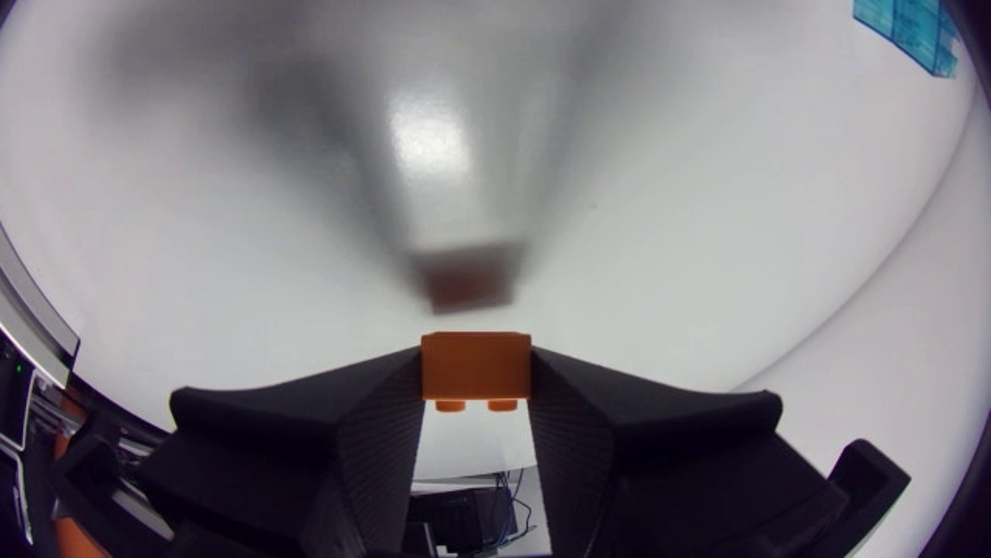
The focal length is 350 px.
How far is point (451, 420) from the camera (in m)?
0.255
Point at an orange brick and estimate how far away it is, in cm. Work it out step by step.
Location: (476, 369)
Endpoints: (476, 332), (476, 399)
Size in pixels = 399 − 332 = 67 px
Real size ≈ 1.9 cm
Distance from the camera = focal length × real size / size in pixels = 350 × 1.9 / 67 = 9.9 cm
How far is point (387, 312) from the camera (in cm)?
12.3
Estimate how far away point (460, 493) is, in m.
0.931
